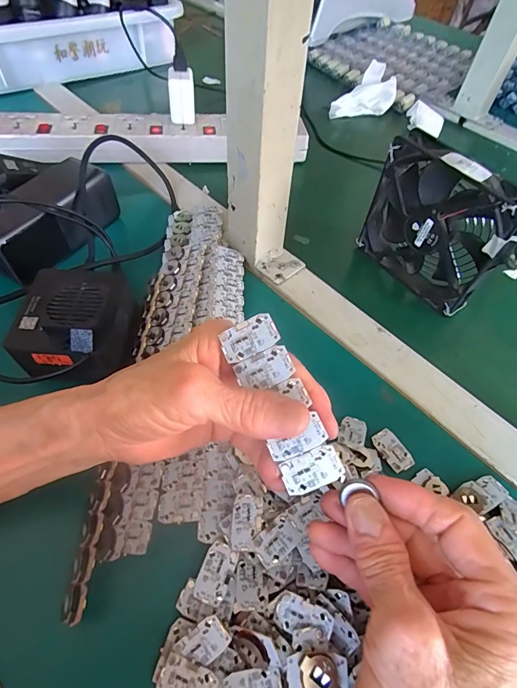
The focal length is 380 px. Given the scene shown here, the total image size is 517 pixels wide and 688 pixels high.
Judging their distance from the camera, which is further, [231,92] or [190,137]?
[190,137]

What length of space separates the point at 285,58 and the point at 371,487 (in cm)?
25.7

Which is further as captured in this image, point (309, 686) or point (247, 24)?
point (247, 24)

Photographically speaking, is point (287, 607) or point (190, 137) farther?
point (190, 137)

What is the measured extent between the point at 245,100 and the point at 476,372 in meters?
0.333

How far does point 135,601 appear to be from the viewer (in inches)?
9.86

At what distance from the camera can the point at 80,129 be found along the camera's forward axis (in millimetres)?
444

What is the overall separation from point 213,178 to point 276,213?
205 millimetres

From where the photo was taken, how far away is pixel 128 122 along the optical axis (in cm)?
45.6

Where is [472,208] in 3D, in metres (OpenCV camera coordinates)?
(0.161, -0.102, 0.284)

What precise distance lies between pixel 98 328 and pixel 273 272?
0.171 metres

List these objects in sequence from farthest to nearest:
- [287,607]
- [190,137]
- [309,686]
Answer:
[190,137], [287,607], [309,686]

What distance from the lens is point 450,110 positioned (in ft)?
1.895

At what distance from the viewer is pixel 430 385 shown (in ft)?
0.999

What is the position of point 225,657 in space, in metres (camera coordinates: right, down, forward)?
(-0.017, 0.166, 0.200)

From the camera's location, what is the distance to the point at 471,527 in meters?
0.159

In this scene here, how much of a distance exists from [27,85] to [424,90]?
0.611 metres

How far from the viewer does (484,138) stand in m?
0.556

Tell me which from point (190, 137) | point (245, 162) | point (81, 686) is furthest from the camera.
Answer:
point (190, 137)

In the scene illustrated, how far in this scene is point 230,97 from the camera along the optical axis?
26.4cm

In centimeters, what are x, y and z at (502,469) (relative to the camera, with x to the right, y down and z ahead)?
(17.5, 9.0, 27.0)

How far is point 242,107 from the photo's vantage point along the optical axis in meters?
0.259

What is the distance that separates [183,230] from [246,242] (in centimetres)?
7.0
